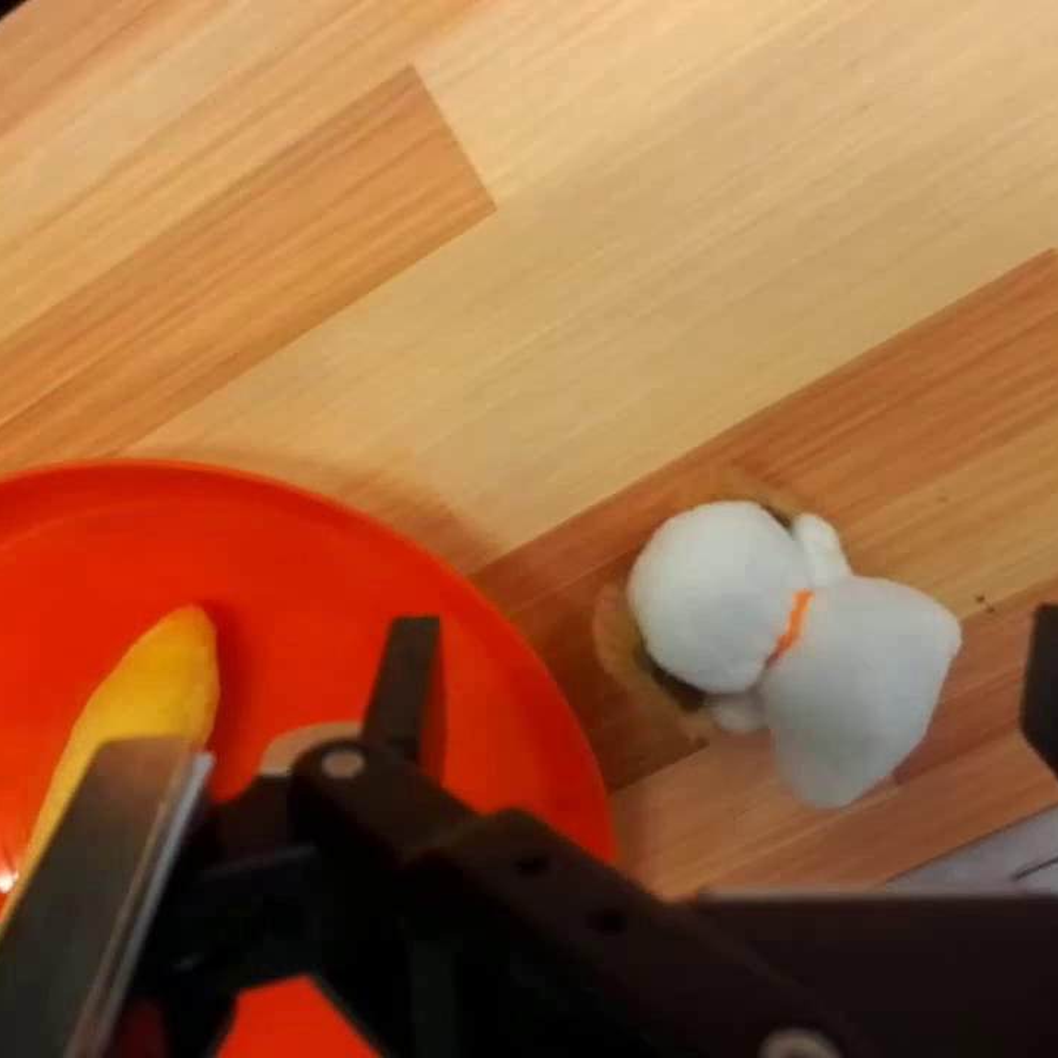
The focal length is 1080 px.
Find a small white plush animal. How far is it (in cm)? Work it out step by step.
Pixel: (814, 644)
Endpoints: (670, 520), (917, 743)
Apparent size = sqrt((917 - 670)^2 + (743 - 520)^2) = 333 px
True size ≈ 6.2 cm
Depth = focal length * true size / apparent size = 1080 * 6.2 / 333 = 20.1 cm
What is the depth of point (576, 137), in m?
0.20
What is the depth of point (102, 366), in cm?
21.7
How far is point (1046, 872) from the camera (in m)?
0.24
